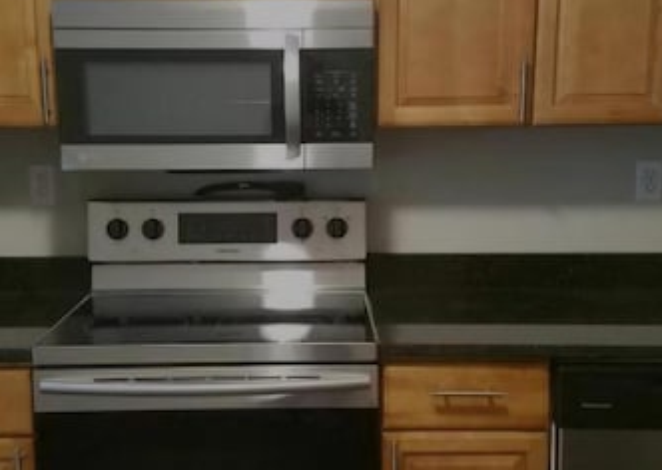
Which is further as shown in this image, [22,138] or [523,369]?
[22,138]

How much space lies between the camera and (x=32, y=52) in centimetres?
185

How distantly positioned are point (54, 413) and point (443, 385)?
0.87m

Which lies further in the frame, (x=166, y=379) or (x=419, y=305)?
(x=419, y=305)

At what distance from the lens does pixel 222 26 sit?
177 centimetres

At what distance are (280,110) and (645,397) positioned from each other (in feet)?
3.40

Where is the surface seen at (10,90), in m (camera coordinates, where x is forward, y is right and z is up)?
(1.87, -0.79, 0.36)

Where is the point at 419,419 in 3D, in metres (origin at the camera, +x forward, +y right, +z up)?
(1.75, 0.20, -0.41)

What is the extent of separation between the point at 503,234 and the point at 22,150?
4.63 ft

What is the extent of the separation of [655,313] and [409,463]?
2.41 ft

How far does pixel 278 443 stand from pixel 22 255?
1004 mm

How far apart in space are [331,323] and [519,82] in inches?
29.4

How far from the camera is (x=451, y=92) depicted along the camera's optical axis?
1.89 m

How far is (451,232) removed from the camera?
226cm

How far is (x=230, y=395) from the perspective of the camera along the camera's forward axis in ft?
5.57

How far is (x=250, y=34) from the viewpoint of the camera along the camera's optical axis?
1775 mm

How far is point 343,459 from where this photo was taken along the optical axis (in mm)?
1758

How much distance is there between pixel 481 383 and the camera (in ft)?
5.71

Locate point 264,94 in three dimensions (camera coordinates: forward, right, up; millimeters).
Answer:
(1815, -159, 334)

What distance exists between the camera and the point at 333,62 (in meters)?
1.80

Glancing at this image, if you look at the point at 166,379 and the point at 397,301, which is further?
the point at 397,301
